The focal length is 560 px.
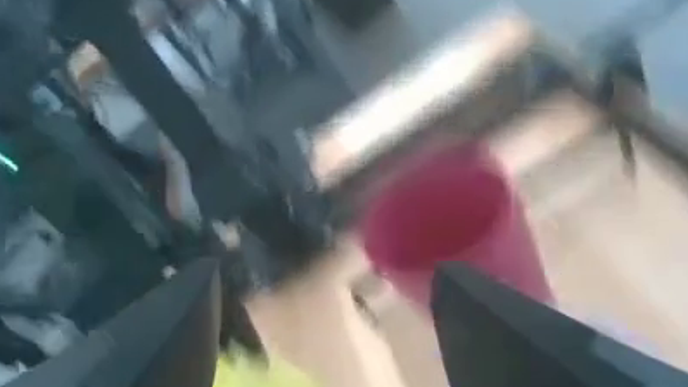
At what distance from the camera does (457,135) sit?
0.692 m

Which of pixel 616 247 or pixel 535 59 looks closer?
pixel 616 247

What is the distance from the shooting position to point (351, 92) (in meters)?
2.453

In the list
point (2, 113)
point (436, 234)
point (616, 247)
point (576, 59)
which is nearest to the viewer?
point (2, 113)

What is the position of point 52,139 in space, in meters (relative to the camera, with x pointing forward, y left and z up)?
(0.287, 0.157, 0.029)

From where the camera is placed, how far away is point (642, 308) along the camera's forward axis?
1.551 ft

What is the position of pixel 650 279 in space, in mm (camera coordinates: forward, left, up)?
(485, -246, -69)

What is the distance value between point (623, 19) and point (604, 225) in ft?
5.277

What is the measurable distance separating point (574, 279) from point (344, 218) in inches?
10.93

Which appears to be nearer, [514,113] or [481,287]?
[481,287]

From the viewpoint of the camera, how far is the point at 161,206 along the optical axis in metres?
0.338

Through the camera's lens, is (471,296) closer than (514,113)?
Yes

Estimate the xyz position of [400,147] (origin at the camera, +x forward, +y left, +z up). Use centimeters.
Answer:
(72.8, -6.8, 5.8)

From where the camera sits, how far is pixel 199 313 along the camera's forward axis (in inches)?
3.27

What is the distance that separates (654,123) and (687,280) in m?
0.163

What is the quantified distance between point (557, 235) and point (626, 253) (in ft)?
0.197

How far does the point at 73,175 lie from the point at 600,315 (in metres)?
0.418

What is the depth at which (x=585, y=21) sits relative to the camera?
78.32 inches

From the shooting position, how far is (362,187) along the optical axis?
71.8 centimetres

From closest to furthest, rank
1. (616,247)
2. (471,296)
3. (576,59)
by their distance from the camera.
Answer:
1. (471,296)
2. (616,247)
3. (576,59)

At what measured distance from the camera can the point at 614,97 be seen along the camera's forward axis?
60.3cm

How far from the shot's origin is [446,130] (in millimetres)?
706

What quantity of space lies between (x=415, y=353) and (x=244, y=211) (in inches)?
12.92
